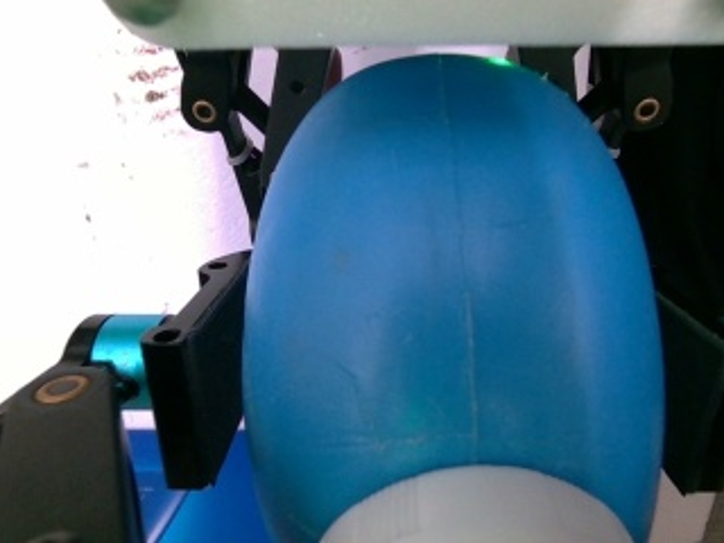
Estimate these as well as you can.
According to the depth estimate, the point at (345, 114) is 6.8 centimeters from the camera.
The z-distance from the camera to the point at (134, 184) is 29.5 centimeters.
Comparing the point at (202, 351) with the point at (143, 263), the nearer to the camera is the point at (202, 351).
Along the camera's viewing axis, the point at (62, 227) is 30.6 centimeters out.
